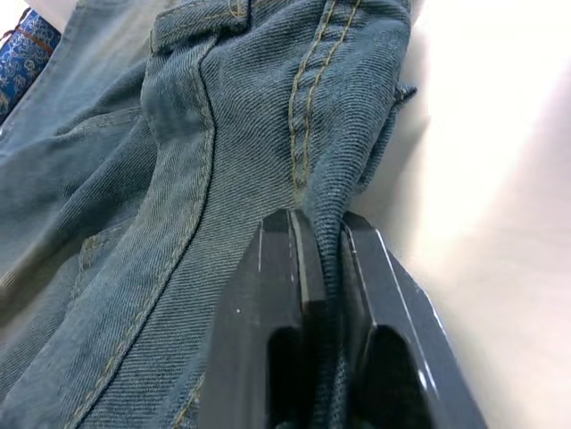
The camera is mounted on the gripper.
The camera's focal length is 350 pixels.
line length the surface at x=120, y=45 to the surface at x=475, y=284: 28.0 cm.
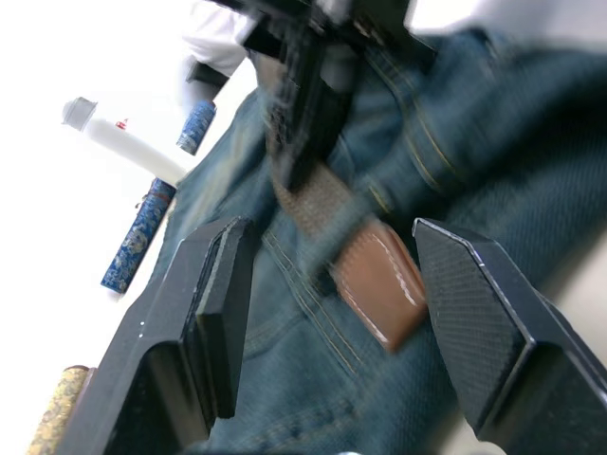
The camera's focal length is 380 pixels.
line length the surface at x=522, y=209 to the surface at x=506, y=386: 7.4 cm.
